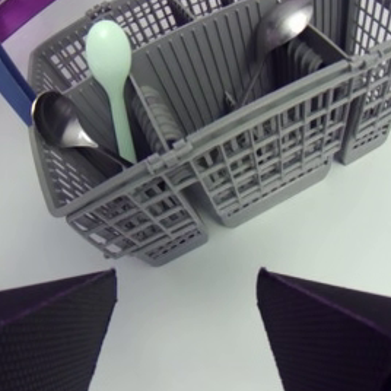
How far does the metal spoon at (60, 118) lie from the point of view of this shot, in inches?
6.7 in
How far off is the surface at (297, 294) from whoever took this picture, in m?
0.087 m
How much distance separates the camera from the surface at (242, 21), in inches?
7.5 in
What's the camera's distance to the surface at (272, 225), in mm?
232 mm
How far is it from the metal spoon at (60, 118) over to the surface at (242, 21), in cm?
12.7 cm
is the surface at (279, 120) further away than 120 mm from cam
yes
